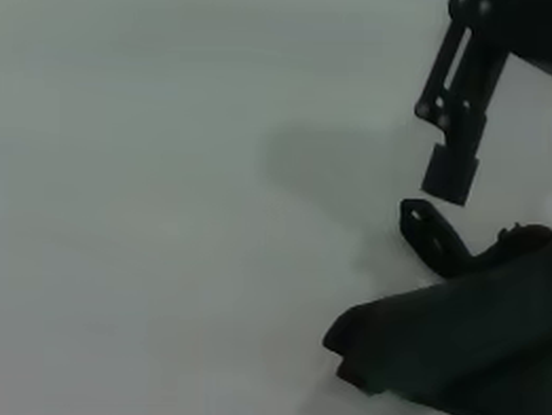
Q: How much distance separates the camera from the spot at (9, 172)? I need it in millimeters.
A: 584 millimeters
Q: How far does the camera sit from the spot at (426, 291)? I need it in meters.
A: 0.450 meters
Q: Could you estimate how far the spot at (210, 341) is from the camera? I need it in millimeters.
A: 492 millimeters
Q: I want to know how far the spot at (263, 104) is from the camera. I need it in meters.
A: 0.627 meters
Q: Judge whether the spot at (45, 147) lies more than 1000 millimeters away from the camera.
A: nope
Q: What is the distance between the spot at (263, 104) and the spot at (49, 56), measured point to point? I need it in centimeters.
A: 12.4 centimeters
